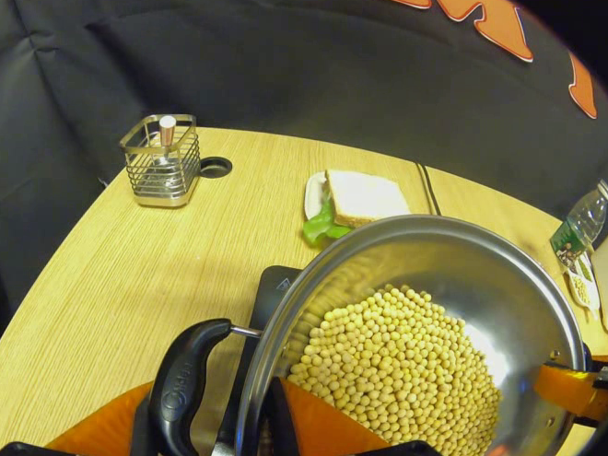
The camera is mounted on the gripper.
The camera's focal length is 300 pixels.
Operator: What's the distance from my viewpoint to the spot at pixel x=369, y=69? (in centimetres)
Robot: The spot at pixel x=369, y=69 lies at roughly 44.3 cm from the camera.
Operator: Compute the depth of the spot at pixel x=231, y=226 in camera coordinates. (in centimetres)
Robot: The spot at pixel x=231, y=226 is at a depth of 38.6 cm.
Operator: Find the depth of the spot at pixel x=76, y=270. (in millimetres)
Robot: The estimated depth of the spot at pixel x=76, y=270 from the camera is 285 mm.
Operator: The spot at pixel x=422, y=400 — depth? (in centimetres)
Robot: The spot at pixel x=422, y=400 sits 16.7 cm from the camera.
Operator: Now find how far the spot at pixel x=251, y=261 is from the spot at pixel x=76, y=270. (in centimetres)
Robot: The distance of the spot at pixel x=76, y=270 from the spot at pixel x=251, y=261 is about 22.9 cm.
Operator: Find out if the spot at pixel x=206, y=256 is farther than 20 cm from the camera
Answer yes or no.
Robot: yes
